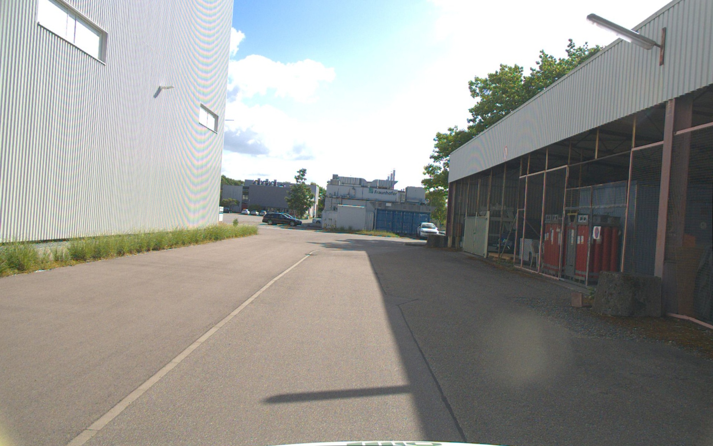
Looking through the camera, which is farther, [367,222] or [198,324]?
[367,222]

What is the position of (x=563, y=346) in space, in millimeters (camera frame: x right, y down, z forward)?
(2611, 1576, 7802)

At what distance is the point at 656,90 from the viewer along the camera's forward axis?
1177cm

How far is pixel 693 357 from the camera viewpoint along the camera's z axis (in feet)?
24.8

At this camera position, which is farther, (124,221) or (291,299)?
(124,221)

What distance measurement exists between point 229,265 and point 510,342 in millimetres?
10568

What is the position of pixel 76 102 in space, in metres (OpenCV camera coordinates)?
(-8.52, -3.33, 17.86)

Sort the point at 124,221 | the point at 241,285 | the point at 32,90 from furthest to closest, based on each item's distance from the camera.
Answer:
1. the point at 124,221
2. the point at 32,90
3. the point at 241,285

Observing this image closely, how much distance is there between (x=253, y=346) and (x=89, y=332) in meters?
1.98

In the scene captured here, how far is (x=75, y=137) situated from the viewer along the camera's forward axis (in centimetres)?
1804

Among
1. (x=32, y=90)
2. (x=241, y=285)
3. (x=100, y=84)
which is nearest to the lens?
(x=241, y=285)

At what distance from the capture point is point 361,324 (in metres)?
8.85

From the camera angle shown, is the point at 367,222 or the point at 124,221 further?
the point at 367,222

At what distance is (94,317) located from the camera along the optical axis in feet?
26.3

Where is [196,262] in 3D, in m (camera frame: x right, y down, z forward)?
(-4.57, 1.14, 16.54)

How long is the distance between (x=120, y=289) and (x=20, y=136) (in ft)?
23.2

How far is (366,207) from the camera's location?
236 ft

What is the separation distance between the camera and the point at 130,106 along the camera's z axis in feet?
72.6

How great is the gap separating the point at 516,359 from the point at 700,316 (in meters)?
5.53

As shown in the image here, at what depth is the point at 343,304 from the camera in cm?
1075

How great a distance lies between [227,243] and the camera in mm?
26056

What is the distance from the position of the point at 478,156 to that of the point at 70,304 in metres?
22.7

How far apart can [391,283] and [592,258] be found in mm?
6035
